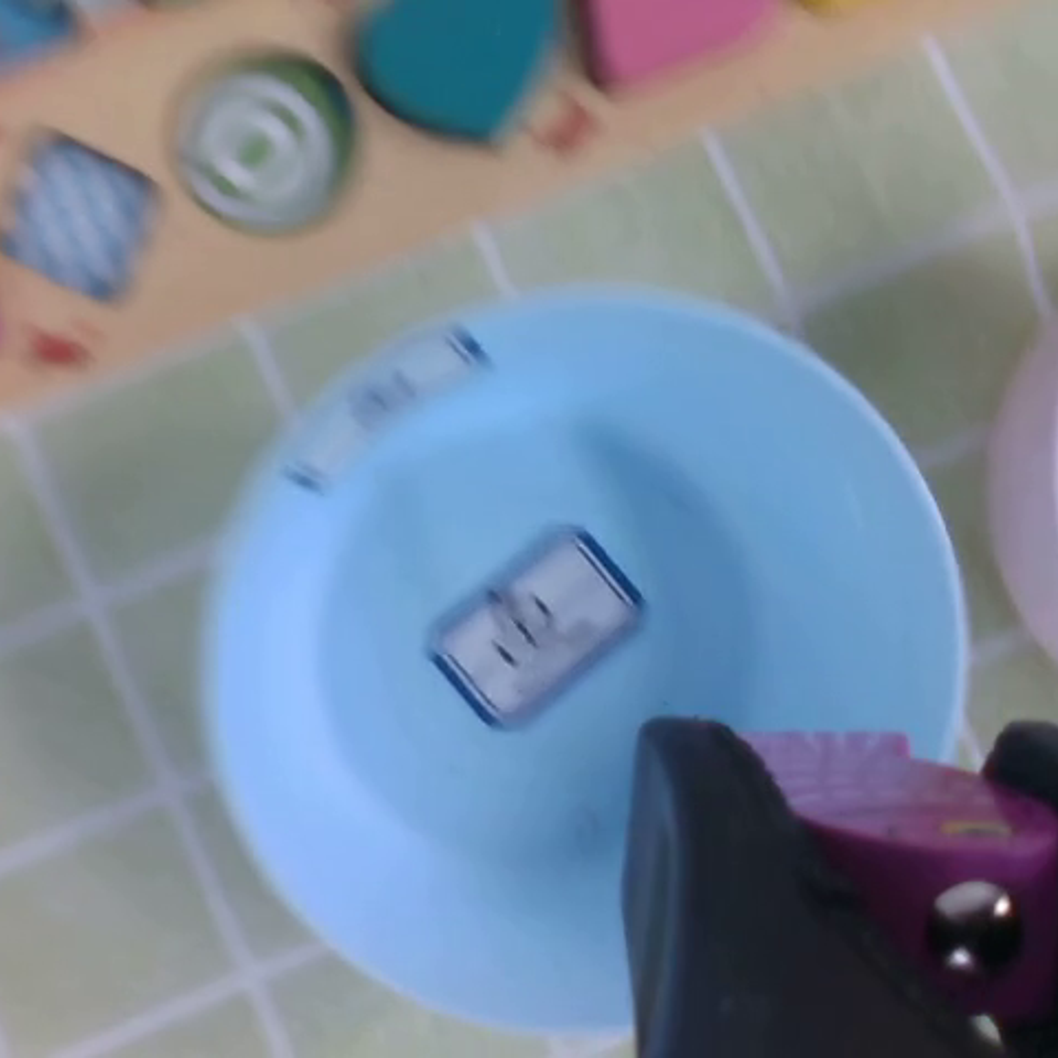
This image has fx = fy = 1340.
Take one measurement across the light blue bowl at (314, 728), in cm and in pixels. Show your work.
True size ≈ 12.1 cm
Opposite edges: (271, 884), (856, 391)
Size in the image = √((856 − 271)² + (884 − 391)²) = 765 px
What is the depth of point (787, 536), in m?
0.24
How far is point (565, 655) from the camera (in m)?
0.26
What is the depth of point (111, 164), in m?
0.26
